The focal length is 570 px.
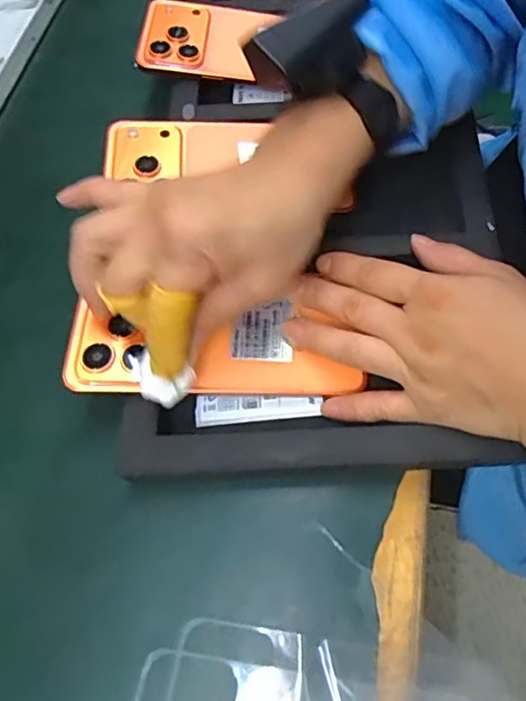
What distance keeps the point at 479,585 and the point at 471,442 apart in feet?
2.398

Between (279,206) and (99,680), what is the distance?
0.798ft

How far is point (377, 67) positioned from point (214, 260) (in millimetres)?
141

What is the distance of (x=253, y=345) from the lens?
1.107 ft

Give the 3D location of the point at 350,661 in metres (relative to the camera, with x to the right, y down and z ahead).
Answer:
(0.047, 0.144, 0.308)

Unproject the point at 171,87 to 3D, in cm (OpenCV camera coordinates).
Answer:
(-6.7, -20.4, 42.2)

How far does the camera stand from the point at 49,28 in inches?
18.95

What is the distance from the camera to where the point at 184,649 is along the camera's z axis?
32.2 centimetres

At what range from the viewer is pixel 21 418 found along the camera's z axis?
0.384m

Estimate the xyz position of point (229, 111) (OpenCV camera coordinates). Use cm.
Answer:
(-2.2, -17.7, 39.9)

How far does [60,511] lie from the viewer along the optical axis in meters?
0.355

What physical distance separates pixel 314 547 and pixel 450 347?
125mm

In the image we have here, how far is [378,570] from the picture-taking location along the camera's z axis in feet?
1.057

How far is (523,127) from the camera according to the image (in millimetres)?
271

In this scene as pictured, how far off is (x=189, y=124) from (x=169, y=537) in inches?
10.06

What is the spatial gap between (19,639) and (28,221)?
9.97 inches

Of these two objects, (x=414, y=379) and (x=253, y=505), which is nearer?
(x=414, y=379)

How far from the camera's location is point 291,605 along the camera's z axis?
1.040 ft

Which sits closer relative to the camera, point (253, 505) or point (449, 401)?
point (449, 401)

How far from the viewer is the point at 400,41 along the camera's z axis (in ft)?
0.915
